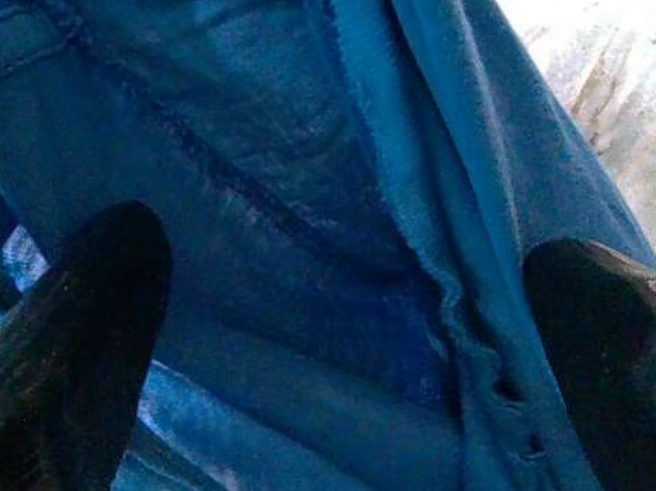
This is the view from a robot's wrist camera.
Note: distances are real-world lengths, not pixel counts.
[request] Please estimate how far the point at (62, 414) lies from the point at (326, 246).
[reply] About 70 millimeters, straight-line.
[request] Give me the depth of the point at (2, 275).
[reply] Around 85 millimeters.
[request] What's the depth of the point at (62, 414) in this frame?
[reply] I'd estimate 60 millimeters.
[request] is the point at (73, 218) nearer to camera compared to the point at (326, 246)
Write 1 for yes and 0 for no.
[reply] 1
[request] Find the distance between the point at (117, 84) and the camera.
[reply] The point at (117, 84) sits about 106 millimeters away.
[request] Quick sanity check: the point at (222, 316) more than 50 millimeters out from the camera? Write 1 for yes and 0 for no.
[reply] 1
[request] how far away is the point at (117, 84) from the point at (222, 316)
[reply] ~49 millimeters
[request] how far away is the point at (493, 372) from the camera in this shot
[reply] It's roughly 107 millimeters from the lens.
